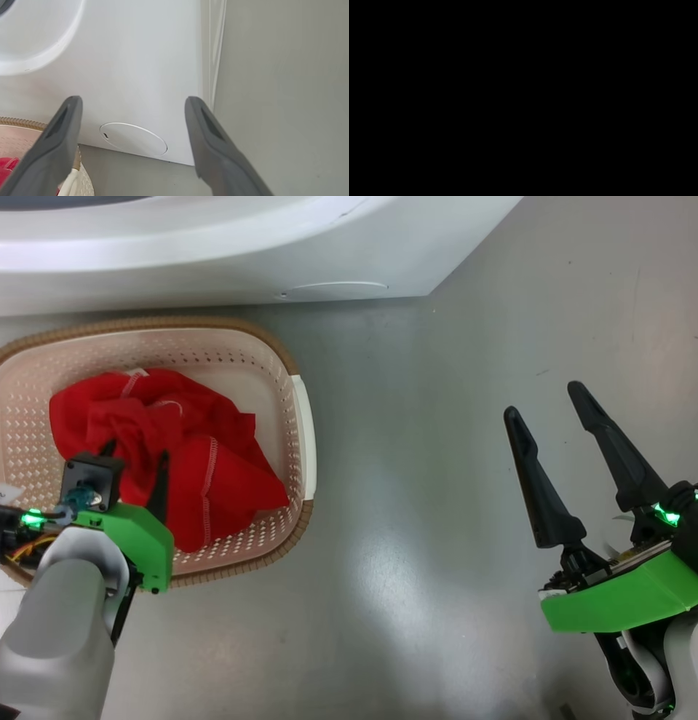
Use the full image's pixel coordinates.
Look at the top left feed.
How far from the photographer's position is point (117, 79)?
0.860 feet

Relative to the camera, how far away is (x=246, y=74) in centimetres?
52.6

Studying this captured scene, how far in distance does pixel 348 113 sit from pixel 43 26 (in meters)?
0.473

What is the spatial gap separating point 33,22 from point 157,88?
5.83 inches

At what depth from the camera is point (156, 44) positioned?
212mm

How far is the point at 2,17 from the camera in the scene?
0.247 metres

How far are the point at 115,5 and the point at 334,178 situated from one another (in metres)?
0.384

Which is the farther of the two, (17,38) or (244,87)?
(244,87)

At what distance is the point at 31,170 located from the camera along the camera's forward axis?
0.065m

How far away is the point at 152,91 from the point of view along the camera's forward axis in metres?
0.268

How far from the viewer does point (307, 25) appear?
0.597 meters

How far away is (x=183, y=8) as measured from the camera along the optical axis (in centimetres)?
17.9

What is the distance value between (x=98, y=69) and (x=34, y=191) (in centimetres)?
20.6

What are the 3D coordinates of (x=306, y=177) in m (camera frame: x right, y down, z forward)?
(0.179, 0.107, 0.413)

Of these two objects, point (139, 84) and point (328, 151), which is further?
point (328, 151)

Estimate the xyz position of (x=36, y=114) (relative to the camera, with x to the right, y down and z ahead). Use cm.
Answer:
(-21.4, 2.8, 38.2)

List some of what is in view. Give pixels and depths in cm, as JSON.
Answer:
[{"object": "washing machine", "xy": [130, 4], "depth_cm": 18.2}]
